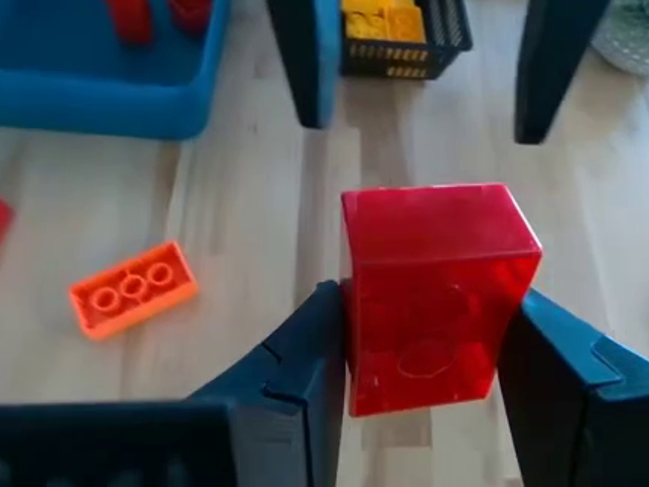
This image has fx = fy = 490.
width across the red block at (445, 251): 3 cm
the orange brick at (147, 284) span across: 3 cm
the red block at (445, 251)/the orange brick at (147, 284) closer to camera: the red block
estimated 3D distance, the yellow block at (406, 24) to the red block at (445, 251): 37 cm
